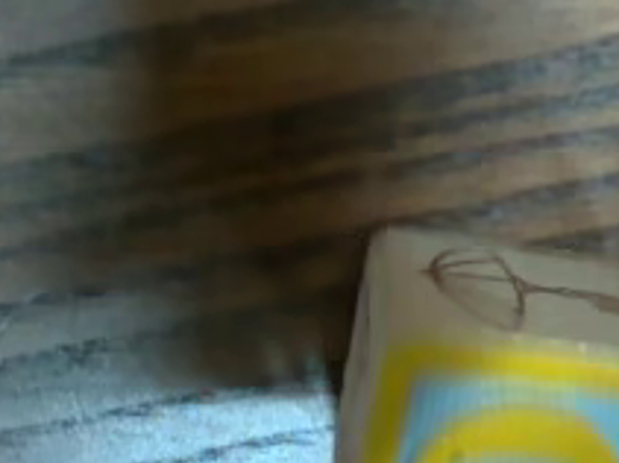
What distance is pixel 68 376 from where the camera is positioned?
11.4 centimetres

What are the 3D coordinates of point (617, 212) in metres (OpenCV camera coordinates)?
(0.037, -0.002, 0.109)

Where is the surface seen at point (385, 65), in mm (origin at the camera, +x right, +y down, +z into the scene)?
(9, -18, 103)

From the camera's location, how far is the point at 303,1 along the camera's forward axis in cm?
10.1

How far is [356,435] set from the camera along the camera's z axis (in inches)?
3.58

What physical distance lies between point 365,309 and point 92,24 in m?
0.04

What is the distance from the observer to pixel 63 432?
0.382 feet

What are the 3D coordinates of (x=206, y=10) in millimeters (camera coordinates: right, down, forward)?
(-10, -23, 101)

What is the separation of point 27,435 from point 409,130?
56 mm

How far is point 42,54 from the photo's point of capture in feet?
0.34

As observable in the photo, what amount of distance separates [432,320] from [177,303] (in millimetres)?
36

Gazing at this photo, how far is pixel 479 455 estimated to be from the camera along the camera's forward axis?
84mm

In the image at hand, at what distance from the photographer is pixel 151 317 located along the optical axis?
0.11 meters

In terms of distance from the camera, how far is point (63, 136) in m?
0.10

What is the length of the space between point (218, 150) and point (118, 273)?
0.058 ft

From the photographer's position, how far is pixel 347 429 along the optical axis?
102mm

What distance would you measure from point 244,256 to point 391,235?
17 mm

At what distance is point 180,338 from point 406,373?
0.04m
